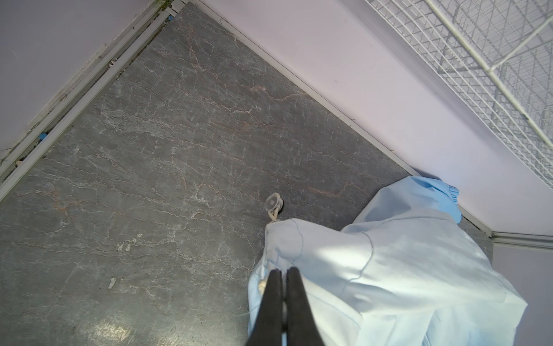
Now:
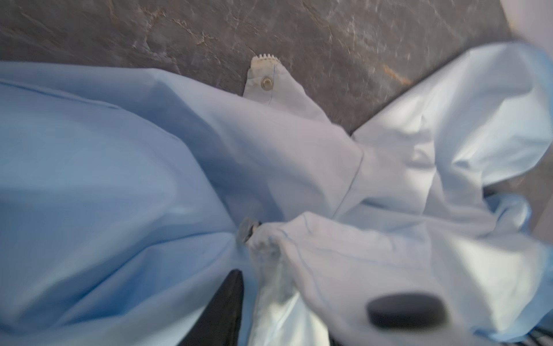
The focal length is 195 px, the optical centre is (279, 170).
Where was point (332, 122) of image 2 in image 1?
[283, 219]
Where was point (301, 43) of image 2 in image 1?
[262, 184]
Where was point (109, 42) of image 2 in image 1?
[182, 198]
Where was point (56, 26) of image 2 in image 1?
[166, 195]
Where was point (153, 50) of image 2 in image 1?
[198, 198]
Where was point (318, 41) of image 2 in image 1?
[271, 182]
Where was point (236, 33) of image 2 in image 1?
[232, 186]
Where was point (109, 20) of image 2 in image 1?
[184, 190]
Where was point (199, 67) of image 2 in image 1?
[216, 202]
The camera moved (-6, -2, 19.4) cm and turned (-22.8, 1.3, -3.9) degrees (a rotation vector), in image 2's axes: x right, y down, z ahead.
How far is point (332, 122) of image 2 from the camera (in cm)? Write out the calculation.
Match in image 1: (283, 219)
Lens distortion: small
Without the rotation = (283, 219) rotated by (22.8, -1.3, 3.9) degrees = (278, 140)
Disparity in x = 278 - 332 = -54 px
Pixels from centre = 278 - 279 = -1 px
Depth = (focal length × move right - pixels from centre × move ahead) / disparity = (195 × (-6) - (-1) × 19.4) / (-54) = (-1170 - (-19.4)) / (-54) = -1150.6 / (-54) = 21.3 cm
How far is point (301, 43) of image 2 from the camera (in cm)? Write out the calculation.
Match in image 1: (262, 184)
Lens distortion: small, but non-square pixels can throw off triangulation
Depth by eye ≈ 18.1 cm
